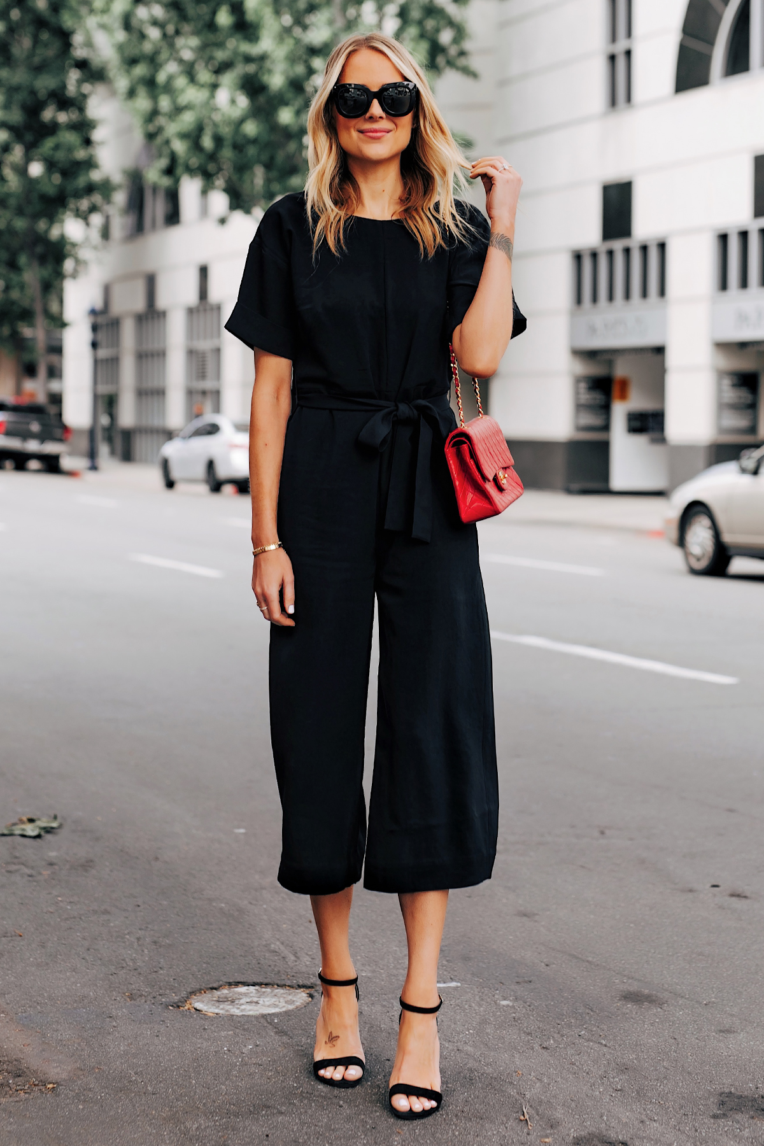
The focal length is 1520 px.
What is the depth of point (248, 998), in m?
3.70
